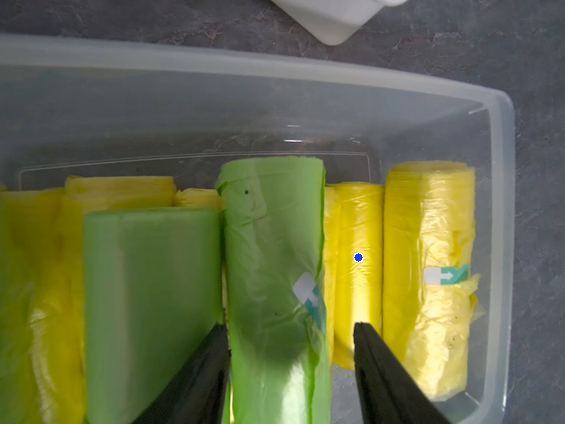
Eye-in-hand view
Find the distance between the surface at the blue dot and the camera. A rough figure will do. 16 centimeters.
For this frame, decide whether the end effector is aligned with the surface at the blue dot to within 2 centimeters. Nope.
